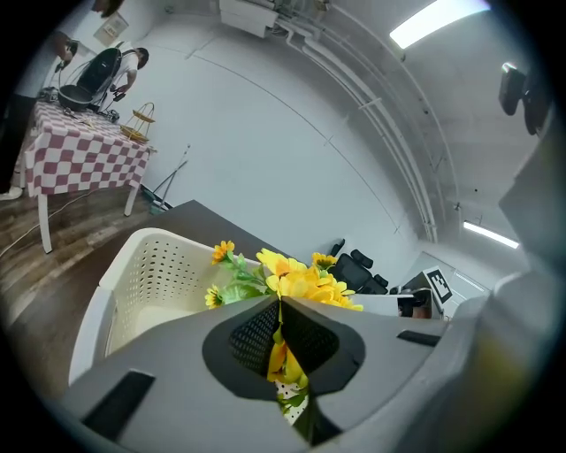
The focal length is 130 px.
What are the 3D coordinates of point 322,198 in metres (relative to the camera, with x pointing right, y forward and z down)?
(0.557, 1.807, -0.389)

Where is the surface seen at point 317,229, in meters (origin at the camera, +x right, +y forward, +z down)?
(0.507, 1.927, 0.048)

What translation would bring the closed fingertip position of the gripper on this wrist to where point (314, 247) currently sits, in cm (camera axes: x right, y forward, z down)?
(48.1, 189.6, 26.9)

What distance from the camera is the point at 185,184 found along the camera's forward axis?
4.683 feet

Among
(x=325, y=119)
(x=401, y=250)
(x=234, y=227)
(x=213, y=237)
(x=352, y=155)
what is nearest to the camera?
(x=213, y=237)

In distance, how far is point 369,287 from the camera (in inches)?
85.32

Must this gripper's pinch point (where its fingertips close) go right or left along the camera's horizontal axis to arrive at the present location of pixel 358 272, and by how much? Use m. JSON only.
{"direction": "right", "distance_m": 0.950}

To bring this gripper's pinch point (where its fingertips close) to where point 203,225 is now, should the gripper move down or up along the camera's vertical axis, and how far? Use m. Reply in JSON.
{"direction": "up", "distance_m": 0.058}

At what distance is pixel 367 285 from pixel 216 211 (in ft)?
9.467

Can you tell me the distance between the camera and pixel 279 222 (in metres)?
1.798

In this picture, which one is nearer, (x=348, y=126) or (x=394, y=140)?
(x=394, y=140)

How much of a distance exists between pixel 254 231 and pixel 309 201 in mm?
850

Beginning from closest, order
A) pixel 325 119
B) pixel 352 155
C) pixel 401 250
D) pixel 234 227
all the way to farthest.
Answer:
pixel 234 227, pixel 325 119, pixel 352 155, pixel 401 250

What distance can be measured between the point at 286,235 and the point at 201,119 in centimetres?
188.6

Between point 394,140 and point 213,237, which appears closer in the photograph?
point 213,237

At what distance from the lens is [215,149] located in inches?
54.32

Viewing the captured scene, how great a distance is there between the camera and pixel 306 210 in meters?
1.813

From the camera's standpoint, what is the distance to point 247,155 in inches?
57.96

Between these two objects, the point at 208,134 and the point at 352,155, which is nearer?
the point at 208,134

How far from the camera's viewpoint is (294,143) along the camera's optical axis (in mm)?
1526

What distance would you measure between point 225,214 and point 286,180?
2.925 feet

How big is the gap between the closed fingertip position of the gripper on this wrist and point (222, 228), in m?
0.510

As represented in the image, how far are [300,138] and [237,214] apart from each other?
1272 millimetres

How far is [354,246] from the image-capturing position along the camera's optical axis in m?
2.154

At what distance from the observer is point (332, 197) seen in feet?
6.005

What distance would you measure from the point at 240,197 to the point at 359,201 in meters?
1.782

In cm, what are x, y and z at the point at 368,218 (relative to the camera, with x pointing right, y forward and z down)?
(147.0, 206.0, -12.7)
